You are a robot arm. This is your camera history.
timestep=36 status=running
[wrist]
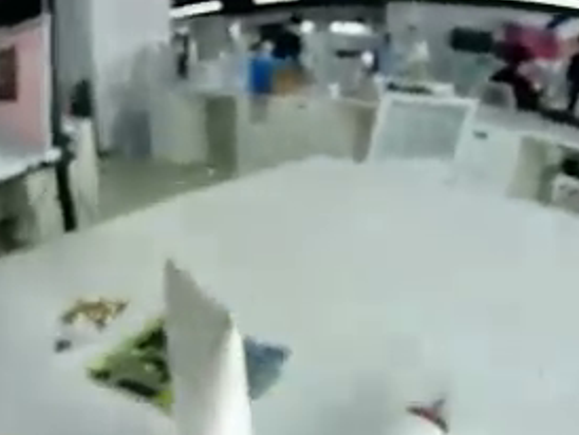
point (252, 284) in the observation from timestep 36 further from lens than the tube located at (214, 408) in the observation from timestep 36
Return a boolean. True
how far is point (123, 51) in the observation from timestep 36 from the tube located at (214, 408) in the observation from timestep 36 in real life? Roughly 455.0 cm.
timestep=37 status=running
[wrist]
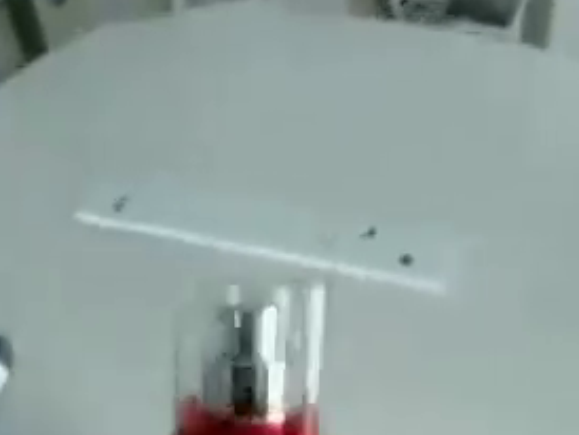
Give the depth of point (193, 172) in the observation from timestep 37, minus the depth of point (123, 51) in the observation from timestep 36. -367.2 cm.
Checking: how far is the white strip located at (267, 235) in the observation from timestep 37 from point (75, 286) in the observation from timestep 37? Roughly 13.9 cm.
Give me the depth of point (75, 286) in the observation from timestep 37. Roughly 28.1 cm.
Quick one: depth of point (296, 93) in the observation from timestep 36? Roughly 285.3 cm.
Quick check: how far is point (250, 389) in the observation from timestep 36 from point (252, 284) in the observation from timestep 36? Roughly 19.6 cm.
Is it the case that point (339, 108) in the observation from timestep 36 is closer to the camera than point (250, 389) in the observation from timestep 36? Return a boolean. False
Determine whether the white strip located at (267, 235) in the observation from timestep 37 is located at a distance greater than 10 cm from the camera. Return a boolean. True
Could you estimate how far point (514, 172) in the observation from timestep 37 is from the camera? Roughly 36.9 cm.
